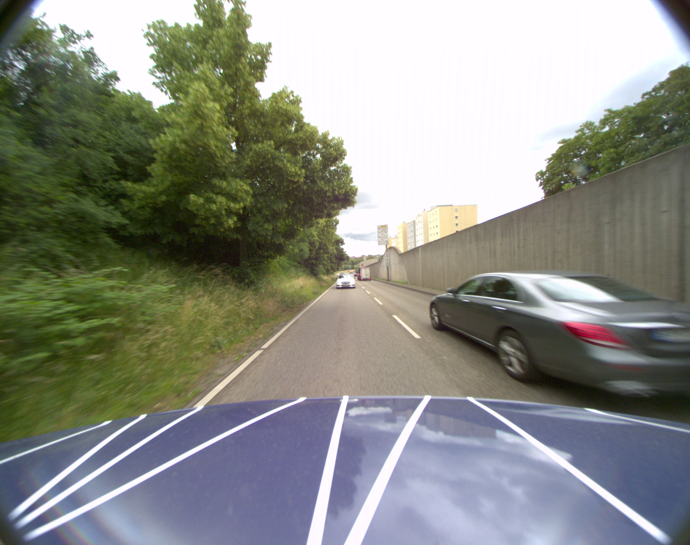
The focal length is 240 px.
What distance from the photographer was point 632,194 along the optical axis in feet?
15.6

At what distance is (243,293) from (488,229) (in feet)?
32.4

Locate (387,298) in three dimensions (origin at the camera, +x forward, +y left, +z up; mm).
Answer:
(14286, -2433, -1393)

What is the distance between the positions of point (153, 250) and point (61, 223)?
429 cm

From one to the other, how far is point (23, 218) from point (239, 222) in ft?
18.6

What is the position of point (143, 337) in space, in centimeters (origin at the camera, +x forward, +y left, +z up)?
(444, 371, -114)

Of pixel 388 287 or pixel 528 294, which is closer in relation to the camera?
pixel 528 294

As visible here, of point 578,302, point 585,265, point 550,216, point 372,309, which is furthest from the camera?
point 372,309

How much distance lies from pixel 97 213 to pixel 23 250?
4.30ft

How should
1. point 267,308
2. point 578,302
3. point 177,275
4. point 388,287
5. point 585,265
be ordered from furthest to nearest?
point 388,287
point 267,308
point 177,275
point 585,265
point 578,302

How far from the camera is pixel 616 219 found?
5089 mm

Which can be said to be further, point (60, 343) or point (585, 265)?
point (585, 265)

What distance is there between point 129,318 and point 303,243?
1844 centimetres

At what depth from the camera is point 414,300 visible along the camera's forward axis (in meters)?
13.3

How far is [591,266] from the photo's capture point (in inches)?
222

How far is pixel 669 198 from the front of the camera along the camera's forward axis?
13.9 feet

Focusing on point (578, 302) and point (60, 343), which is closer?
point (578, 302)

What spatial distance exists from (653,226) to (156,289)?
10.7 meters

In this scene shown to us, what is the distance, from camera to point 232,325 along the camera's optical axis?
6.76 metres

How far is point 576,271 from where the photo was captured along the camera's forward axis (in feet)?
19.8

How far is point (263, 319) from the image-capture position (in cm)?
829

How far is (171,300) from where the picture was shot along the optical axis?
6343 millimetres

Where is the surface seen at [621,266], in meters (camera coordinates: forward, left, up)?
(5.04, -5.73, 0.18)
